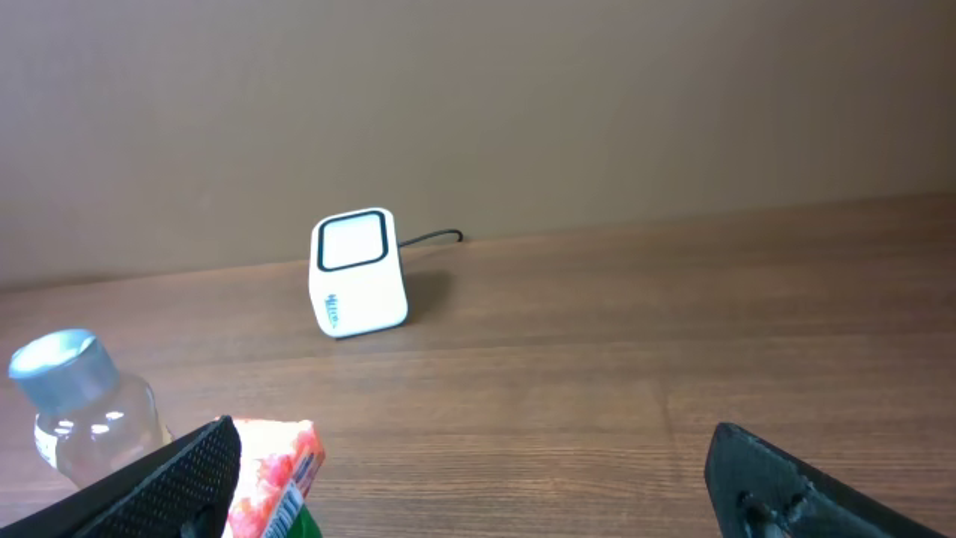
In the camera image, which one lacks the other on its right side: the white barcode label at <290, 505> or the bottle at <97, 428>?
the white barcode label
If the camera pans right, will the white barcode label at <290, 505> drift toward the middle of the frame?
no
